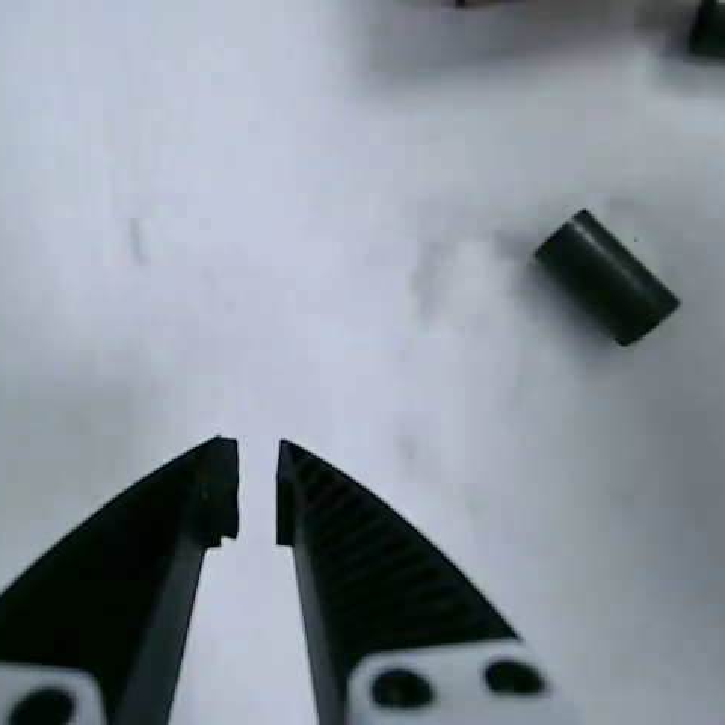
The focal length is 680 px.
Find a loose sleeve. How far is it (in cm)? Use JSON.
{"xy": [607, 277], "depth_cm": 17.3}
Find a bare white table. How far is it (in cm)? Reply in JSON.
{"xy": [15, 225], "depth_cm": 22.8}
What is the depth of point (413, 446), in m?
0.194
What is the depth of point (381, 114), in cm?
20.7
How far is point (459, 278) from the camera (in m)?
0.196
